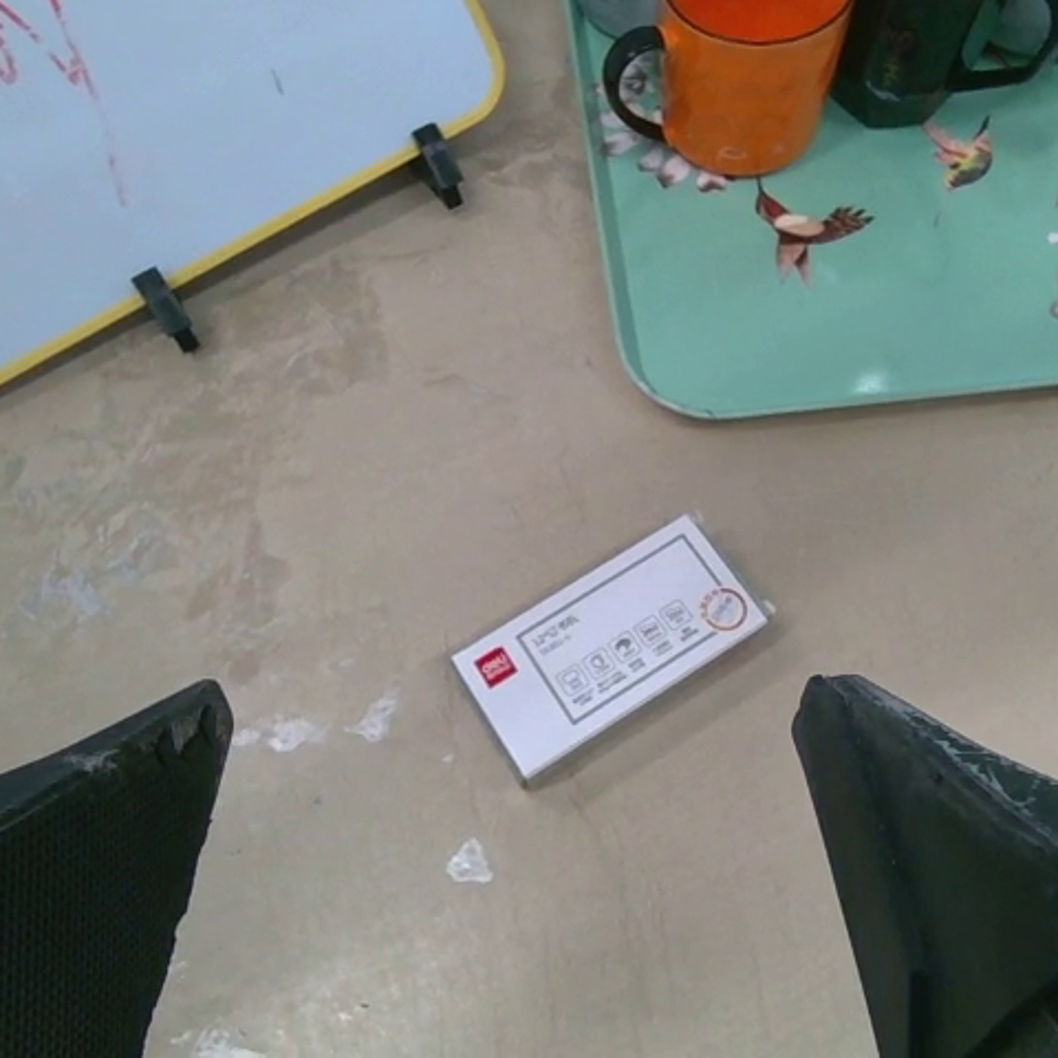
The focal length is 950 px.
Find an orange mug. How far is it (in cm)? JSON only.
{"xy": [752, 49], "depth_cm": 41.5}
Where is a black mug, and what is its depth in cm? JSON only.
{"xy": [902, 71], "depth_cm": 46.0}
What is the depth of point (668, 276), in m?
0.469
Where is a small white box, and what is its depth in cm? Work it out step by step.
Position in the image: (655, 611)
Edges: (488, 720), (731, 572)
Apparent span = √((731 - 488)² + (720 - 572)²) = 285 px
Physical span ≈ 10.9 cm
Distance from the camera = focal length × physical span / apparent span = 950 × 10.9 / 285 = 36.3 cm
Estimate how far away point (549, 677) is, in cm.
35.7
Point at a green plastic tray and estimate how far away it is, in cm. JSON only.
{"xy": [975, 298], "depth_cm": 46.0}
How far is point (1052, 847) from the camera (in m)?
0.083
